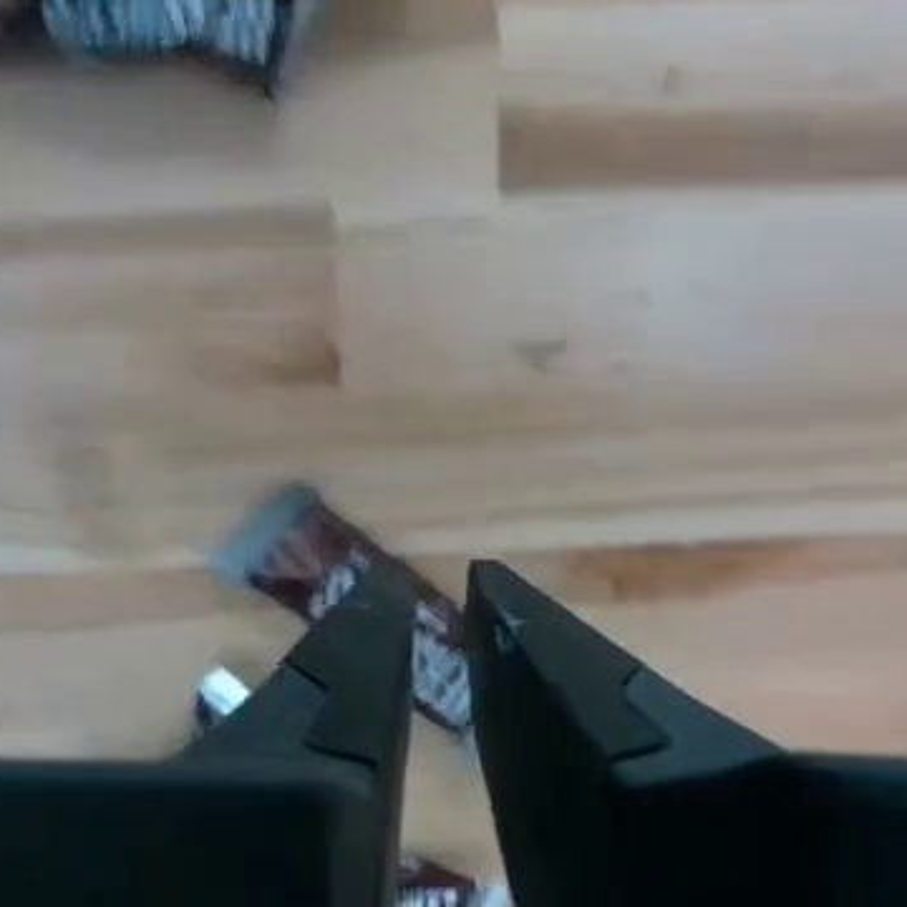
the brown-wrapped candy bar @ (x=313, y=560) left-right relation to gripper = left
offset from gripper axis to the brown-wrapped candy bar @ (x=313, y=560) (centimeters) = left 2.5, down 4.0
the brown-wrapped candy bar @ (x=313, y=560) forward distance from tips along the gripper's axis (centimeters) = 9.1
